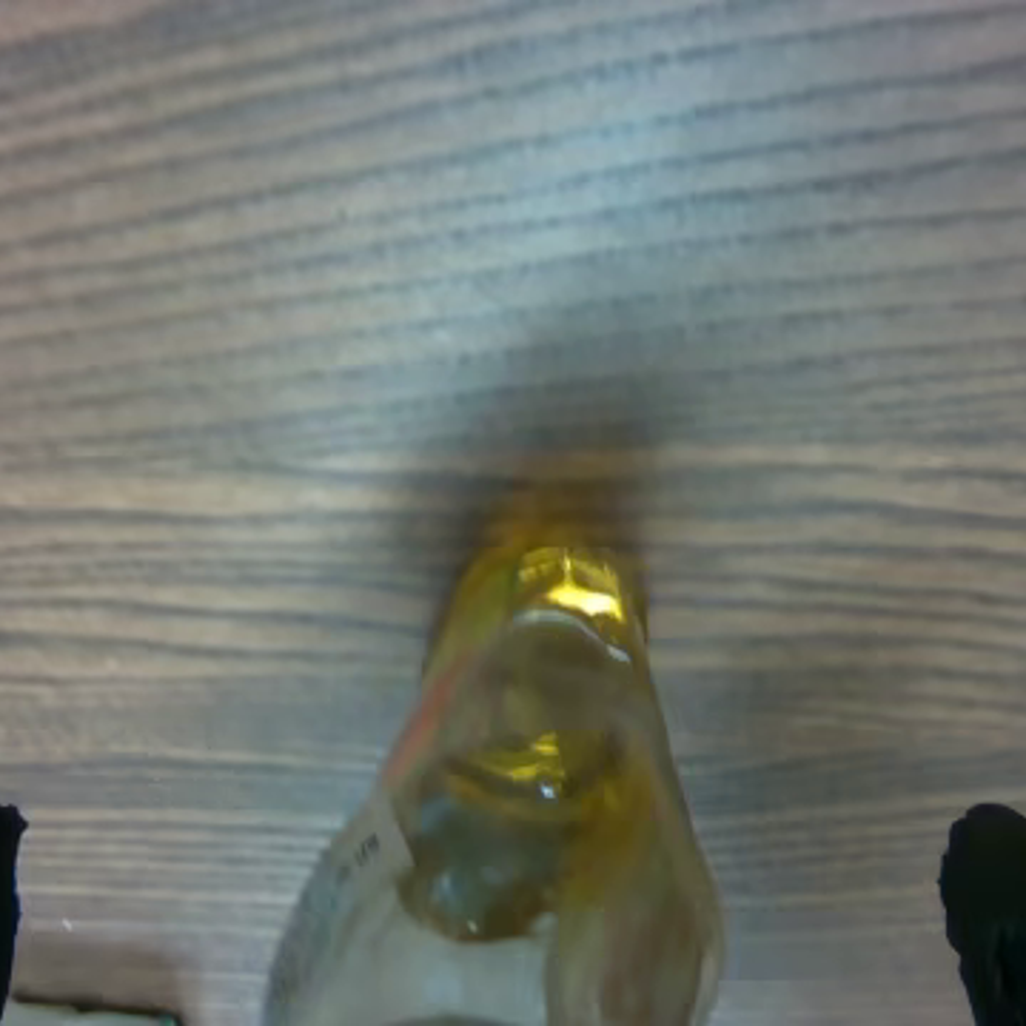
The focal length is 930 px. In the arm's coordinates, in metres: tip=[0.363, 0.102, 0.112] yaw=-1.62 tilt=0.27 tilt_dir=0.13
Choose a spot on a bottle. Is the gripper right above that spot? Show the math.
Bottle: at (508, 896)
Going straight down, the gripper lands at: (502, 847)
Offset right in the image ≈ 0.002 m
Offset up in the image ≈ 0.003 m
Image right, in the arm's axes = (cos(yaw), sin(yaw)) = (cos(-1.62), sin(-1.62)) = (-0.049, -0.999)
Image up, in the arm's axes = (-sin(yaw), cos(yaw)) = (0.999, -0.049)
Move = offset right × image right + offset up × image up = 0.002 × (-0.049, -0.999) + 0.003 × (0.999, -0.049) = (0.003, -0.002) m
Target = tip + move = (0.363, 0.102) + (0.003, -0.002) = (0.366, 0.100) m
Length of the move = √(0.003² + (-0.002)²) = 0.004 m
Lined up (within 0.02 m)? 0.004 < 0.02, so yes
